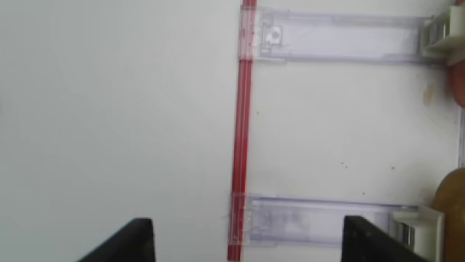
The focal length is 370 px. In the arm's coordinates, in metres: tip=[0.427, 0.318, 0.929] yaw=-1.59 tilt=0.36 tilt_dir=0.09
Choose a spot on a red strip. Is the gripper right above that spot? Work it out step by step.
Red strip: at (240, 157)
Going straight down, the gripper lands at: (254, 188)
Gap right in the image ≈ -0.010 m
Gap up in the image ≈ 0.025 m
Image right, in the arm's axes = (cos(yaw), sin(yaw)) = (cos(-1.59), sin(-1.59)) = (-0.019, -1.000)
Image up, in the arm's axes = (-sin(yaw), cos(yaw)) = (1.000, -0.019)
Move = gap right × image right + gap up × image up = -0.010 × (-0.019, -1.000) + 0.025 × (1.000, -0.019) = (0.025, 0.010) m
Goal = tip + move = (0.427, 0.318) + (0.025, 0.010) = (0.452, 0.328) m
Distance to move = √(0.025² + 0.010²) = 0.027 m
Lined up (within 0.02 m)? 0.027 ≥ 0.02, so no
